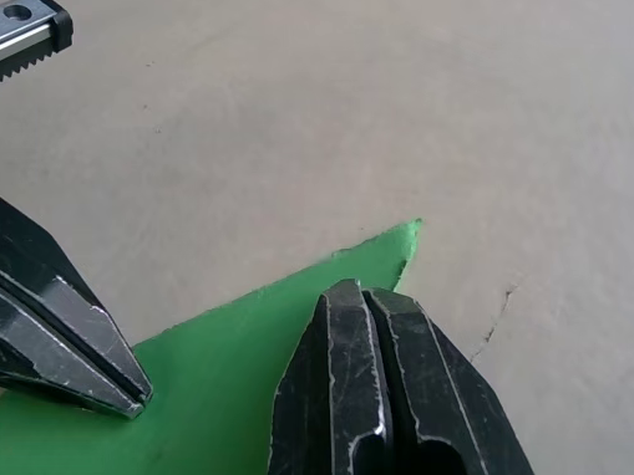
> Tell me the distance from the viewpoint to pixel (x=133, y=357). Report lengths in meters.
The depth is 0.103 metres.
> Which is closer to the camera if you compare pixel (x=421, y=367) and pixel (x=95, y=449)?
Pixel (x=421, y=367) is nearer.
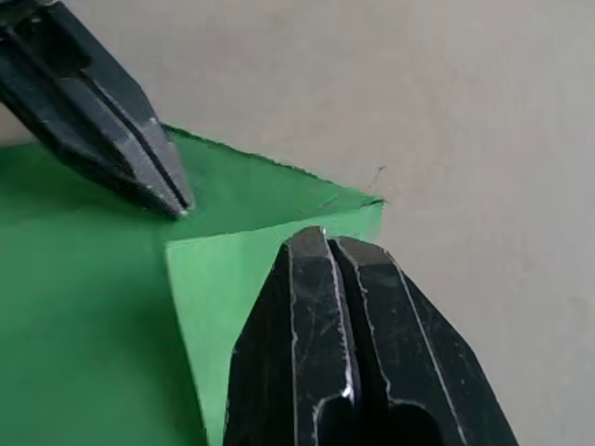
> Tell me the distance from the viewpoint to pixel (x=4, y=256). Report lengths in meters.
The depth is 0.163 metres.
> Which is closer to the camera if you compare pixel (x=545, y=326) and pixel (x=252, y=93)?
Pixel (x=545, y=326) is nearer.
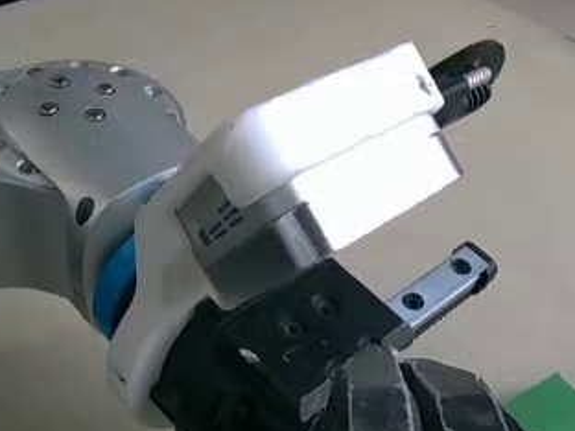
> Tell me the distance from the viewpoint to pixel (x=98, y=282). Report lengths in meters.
The depth is 0.180 metres.
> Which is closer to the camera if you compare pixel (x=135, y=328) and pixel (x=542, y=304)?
Pixel (x=135, y=328) is nearer.
